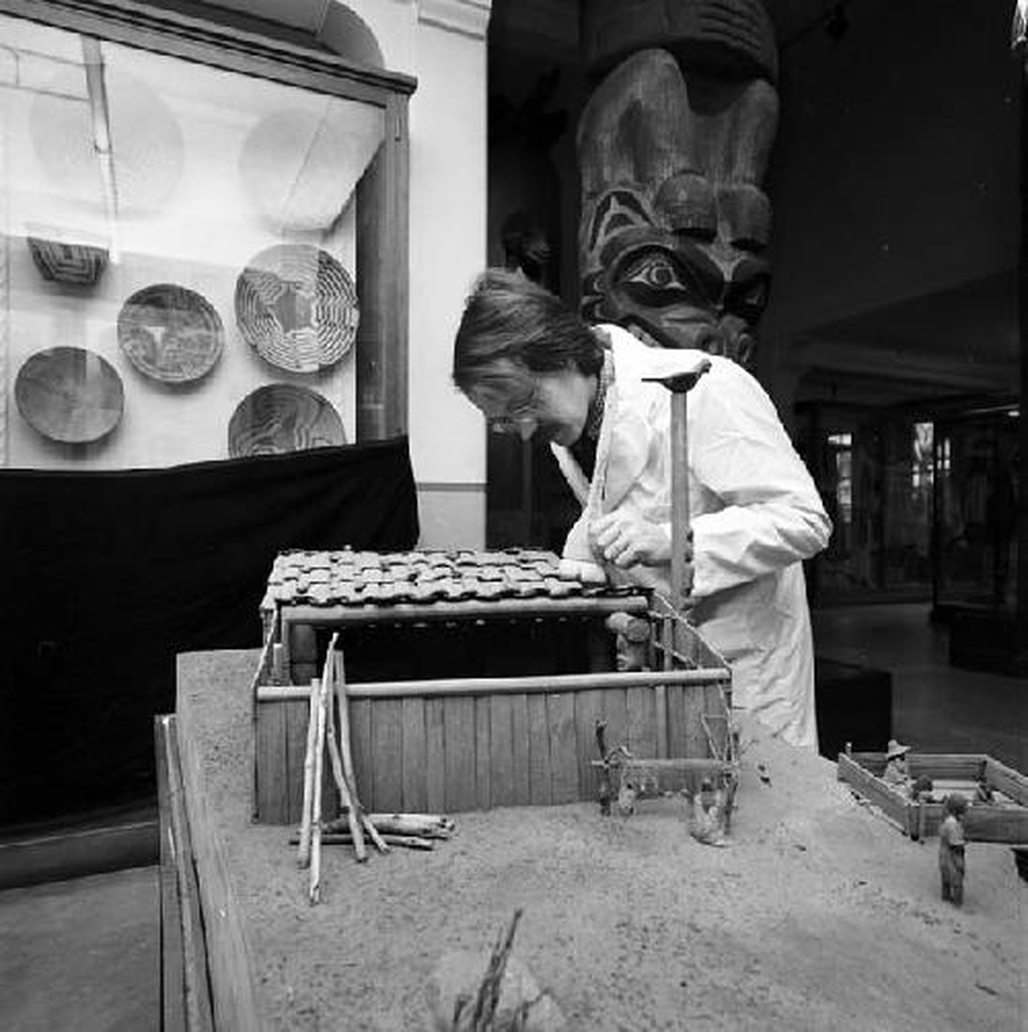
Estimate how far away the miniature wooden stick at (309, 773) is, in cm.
122.6
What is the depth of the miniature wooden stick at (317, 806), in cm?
118.6
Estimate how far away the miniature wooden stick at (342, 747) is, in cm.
124.5
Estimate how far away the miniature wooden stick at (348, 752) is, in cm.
127.5
